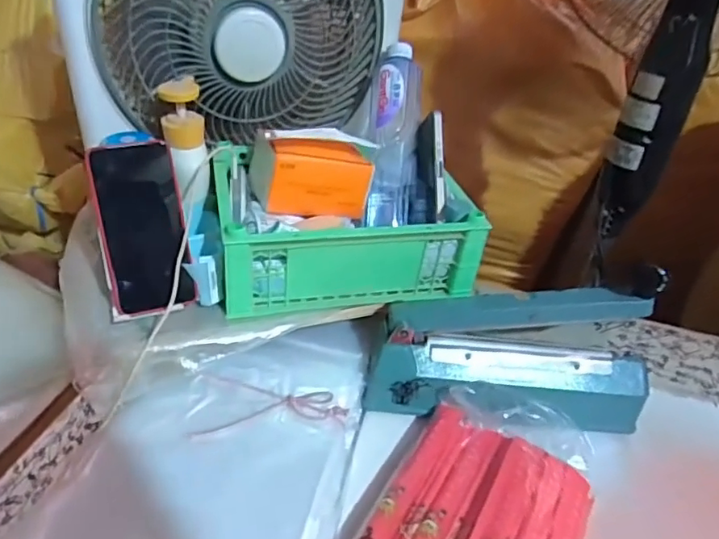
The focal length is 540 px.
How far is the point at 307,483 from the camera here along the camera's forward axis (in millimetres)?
493

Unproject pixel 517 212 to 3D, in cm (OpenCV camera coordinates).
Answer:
(30.2, -11.0, 106.9)

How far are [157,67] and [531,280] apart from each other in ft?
2.865

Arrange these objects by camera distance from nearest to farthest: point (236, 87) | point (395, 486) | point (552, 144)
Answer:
point (395, 486) < point (236, 87) < point (552, 144)

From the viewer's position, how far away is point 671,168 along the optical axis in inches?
39.02

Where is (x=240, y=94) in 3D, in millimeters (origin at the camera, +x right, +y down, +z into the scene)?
(-144, -210, 646)

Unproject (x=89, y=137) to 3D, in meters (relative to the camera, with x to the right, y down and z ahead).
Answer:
(-0.316, -0.155, 0.620)

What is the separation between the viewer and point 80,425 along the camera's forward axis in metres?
0.487

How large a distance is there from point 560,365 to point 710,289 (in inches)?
15.08

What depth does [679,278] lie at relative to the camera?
96.7cm

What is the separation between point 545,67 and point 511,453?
622 millimetres

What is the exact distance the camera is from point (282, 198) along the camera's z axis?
60.0 cm

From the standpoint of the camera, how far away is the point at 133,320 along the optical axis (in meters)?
0.534

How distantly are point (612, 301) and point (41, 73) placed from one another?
3.117ft

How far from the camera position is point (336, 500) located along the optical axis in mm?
516

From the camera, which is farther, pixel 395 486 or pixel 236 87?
pixel 236 87

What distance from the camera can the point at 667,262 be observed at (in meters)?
0.995

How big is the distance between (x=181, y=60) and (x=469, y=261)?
1.303 ft

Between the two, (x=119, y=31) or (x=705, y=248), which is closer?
(x=119, y=31)

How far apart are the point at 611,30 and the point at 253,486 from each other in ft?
2.307

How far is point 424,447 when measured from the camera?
1.815 ft

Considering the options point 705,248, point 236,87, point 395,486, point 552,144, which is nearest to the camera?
point 395,486
